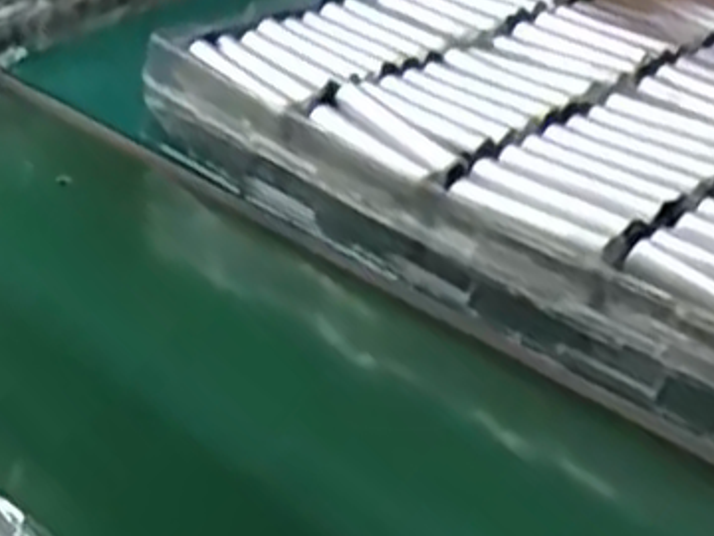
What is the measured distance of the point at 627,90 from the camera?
73.4cm

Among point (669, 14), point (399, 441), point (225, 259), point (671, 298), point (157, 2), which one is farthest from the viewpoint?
point (157, 2)

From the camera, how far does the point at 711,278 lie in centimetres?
57.6

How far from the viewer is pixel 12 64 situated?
81.2 cm

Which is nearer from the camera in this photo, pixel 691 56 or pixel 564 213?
pixel 564 213

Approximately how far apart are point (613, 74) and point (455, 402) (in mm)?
228

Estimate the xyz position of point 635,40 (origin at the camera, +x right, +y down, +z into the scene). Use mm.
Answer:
(168, -138, 796)

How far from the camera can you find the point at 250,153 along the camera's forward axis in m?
0.690

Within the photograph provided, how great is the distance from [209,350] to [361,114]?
0.164 meters

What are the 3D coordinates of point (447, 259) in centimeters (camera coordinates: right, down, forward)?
(4.3, -0.4, 62.2)

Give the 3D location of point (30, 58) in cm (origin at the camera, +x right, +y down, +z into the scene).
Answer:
(-21.8, -14.1, 82.7)

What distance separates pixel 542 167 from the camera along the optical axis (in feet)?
2.154

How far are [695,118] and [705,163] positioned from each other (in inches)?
2.28

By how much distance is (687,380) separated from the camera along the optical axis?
1.828ft

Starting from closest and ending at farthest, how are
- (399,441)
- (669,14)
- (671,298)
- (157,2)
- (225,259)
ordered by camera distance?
(671,298) < (399,441) < (225,259) < (669,14) < (157,2)

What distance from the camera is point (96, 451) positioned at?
692 mm

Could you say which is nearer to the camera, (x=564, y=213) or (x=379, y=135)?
(x=564, y=213)

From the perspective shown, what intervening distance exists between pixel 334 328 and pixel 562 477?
5.54 inches

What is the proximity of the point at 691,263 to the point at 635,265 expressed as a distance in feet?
0.080

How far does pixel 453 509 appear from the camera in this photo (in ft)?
2.166

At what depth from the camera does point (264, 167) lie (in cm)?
69.9

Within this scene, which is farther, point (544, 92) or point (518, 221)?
point (544, 92)

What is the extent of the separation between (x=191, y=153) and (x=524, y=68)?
20.1cm
